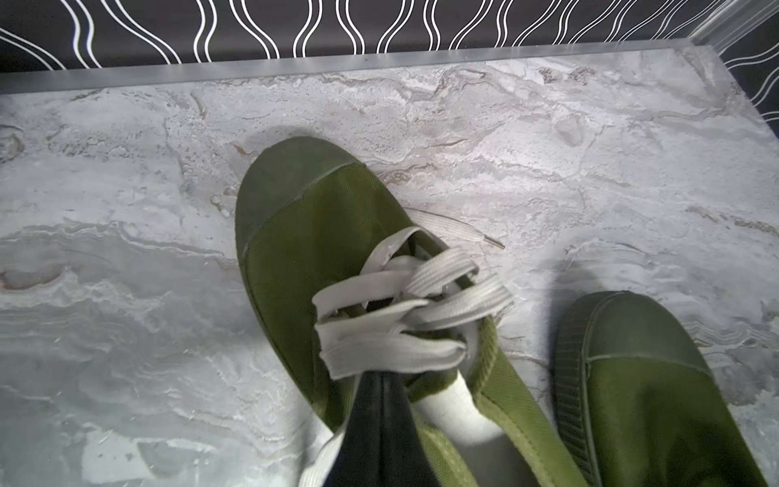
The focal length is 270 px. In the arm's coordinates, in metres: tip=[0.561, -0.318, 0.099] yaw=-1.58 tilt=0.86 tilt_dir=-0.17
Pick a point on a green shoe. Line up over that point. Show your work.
Green shoe: at (320, 218)
Going straight down, the gripper lands at: (360, 368)
Gap right in the picture ~ -0.029 m
Gap up in the picture ~ 0.072 m
Picture right, in the arm's axes = (cos(yaw), sin(yaw)) = (cos(-1.58), sin(-1.58)) = (-0.009, -1.000)
Picture up, in the arm's axes = (-sin(yaw), cos(yaw)) = (1.000, -0.009)
Move = gap right * picture right + gap up * picture up = -0.029 * (-0.009, -1.000) + 0.072 * (1.000, -0.009) = (0.072, 0.028) m
New position = tip + move = (0.561, -0.318) + (0.072, 0.028) = (0.633, -0.290) m
Distance to move = sqrt(0.072**2 + 0.028**2) = 0.077 m
Already lined up (within 0.02 m)? 0.077 >= 0.02, so no
